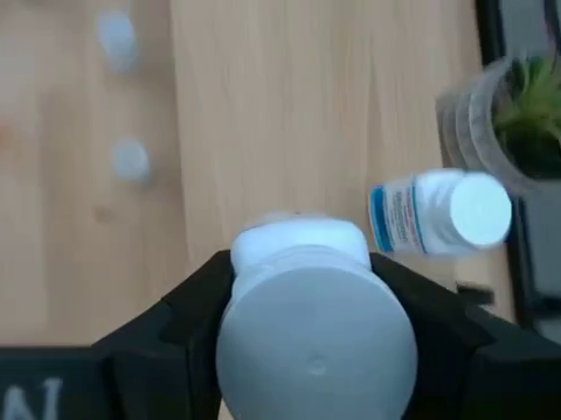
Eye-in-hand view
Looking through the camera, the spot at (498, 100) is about 35.5 centimetres away.
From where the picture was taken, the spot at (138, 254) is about 36.5 centimetres away.
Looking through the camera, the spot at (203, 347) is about 6.8 centimetres away.
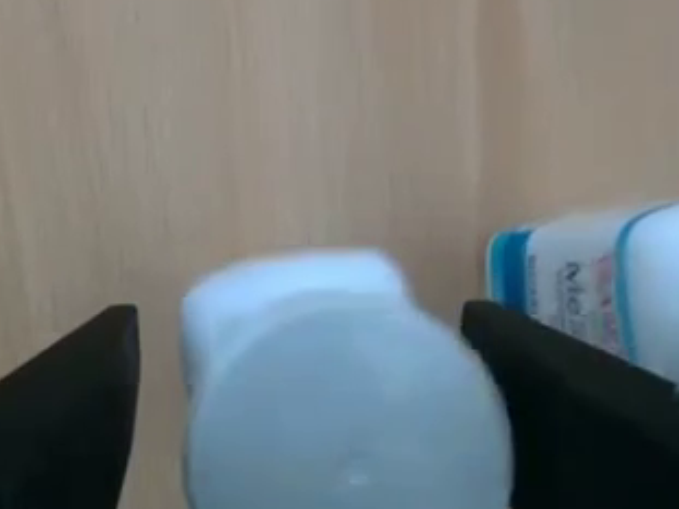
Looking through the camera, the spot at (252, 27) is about 16.6 centimetres away.
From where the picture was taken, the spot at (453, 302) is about 17.6 centimetres away.
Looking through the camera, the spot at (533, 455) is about 9.2 centimetres away.
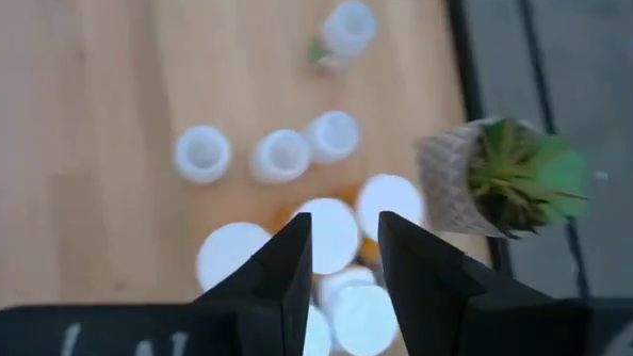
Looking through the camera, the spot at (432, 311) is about 7.1 centimetres away.
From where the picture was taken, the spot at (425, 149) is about 42.1 centimetres away.
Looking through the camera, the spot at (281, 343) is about 6.2 centimetres away.
